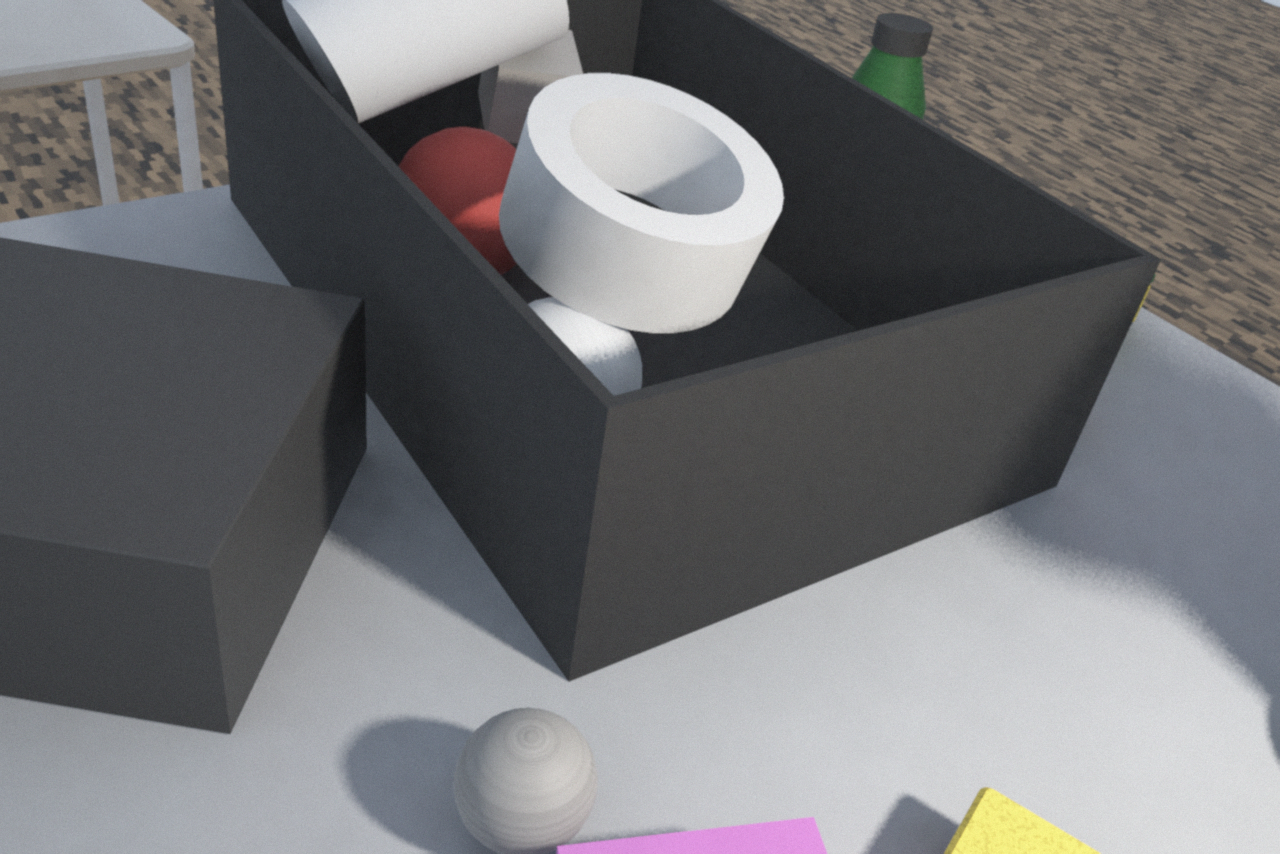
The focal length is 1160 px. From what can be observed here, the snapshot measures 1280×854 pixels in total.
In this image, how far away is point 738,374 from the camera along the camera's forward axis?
35.7 centimetres

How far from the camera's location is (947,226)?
0.545 m

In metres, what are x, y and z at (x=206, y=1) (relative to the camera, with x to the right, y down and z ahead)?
(-1.150, -1.129, 3.068)

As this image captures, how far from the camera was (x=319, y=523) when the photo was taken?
433 millimetres

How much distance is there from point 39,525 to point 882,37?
1.532 ft

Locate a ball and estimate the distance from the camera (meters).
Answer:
(525, 782), 0.325 meters

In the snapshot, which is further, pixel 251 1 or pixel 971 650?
pixel 251 1

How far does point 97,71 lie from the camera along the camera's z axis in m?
1.580

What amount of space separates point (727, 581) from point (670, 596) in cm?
2.6

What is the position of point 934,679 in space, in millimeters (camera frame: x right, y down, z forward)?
(109, 94, 429)

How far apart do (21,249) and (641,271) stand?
0.772 ft

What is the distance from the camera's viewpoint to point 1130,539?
0.510 m

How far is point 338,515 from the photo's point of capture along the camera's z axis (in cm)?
45.6

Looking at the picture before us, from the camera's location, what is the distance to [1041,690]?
0.432m

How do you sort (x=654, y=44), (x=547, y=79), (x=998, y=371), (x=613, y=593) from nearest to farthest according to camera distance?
(x=613, y=593) < (x=998, y=371) < (x=547, y=79) < (x=654, y=44)

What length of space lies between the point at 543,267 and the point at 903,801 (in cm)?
24.0

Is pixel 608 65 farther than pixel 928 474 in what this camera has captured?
Yes

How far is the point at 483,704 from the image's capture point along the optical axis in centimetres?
39.3
